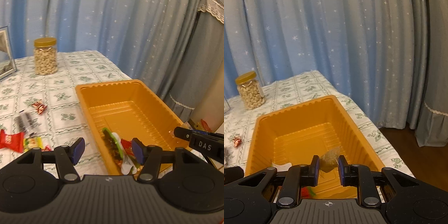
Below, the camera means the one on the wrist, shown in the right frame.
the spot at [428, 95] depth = 103.2 centimeters
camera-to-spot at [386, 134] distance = 136.3 centimeters
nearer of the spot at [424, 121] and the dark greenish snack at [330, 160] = the dark greenish snack at [330, 160]
